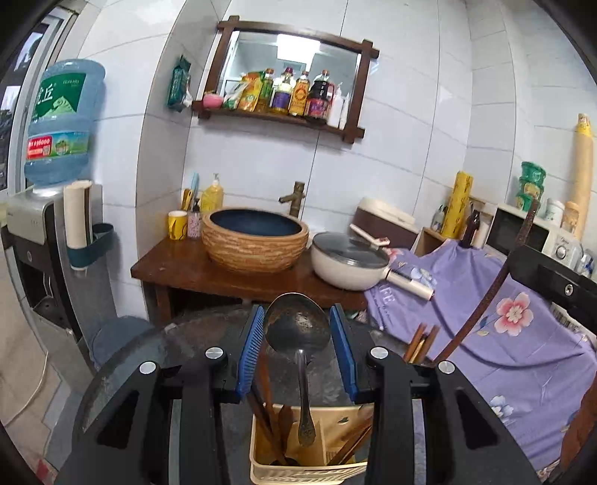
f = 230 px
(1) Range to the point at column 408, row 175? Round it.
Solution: 105 centimetres.
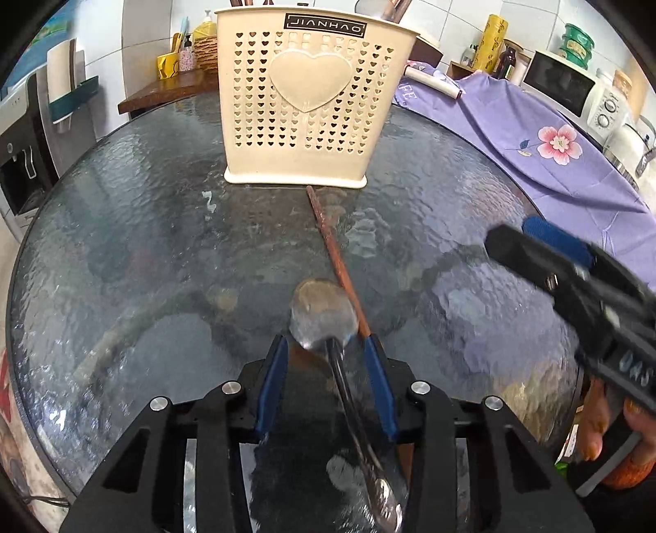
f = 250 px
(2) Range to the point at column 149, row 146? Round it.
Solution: 24 centimetres.
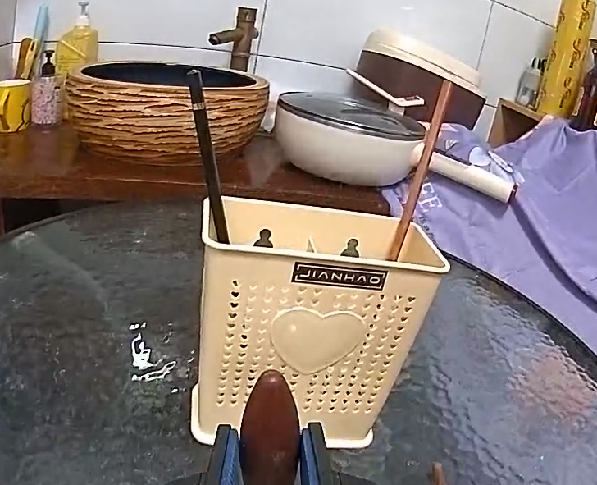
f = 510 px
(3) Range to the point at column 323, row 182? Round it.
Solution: 90 centimetres.
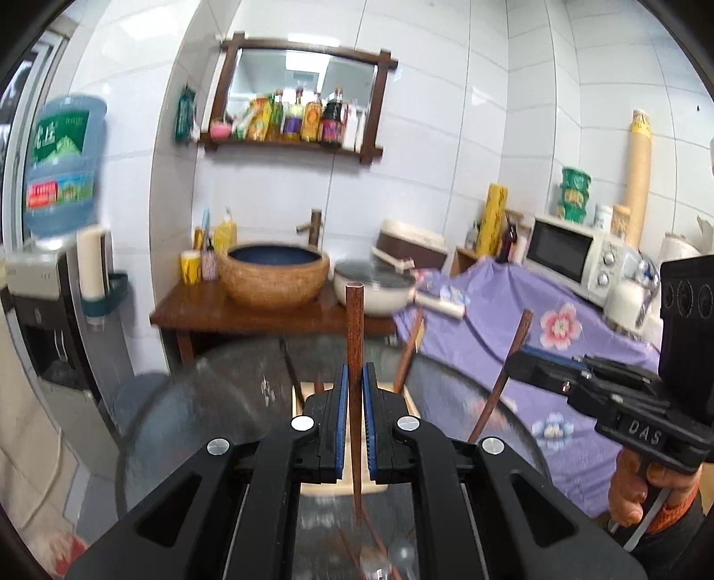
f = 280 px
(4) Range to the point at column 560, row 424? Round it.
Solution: 57 centimetres.
